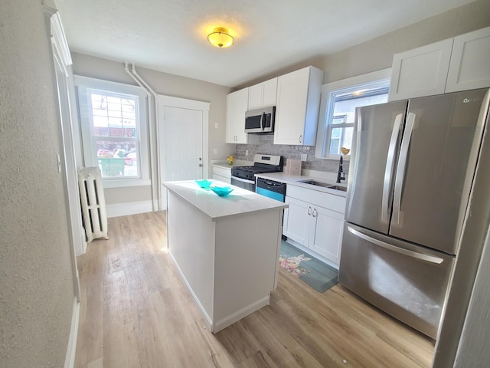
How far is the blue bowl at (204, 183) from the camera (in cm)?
219.9
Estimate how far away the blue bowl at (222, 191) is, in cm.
182.3
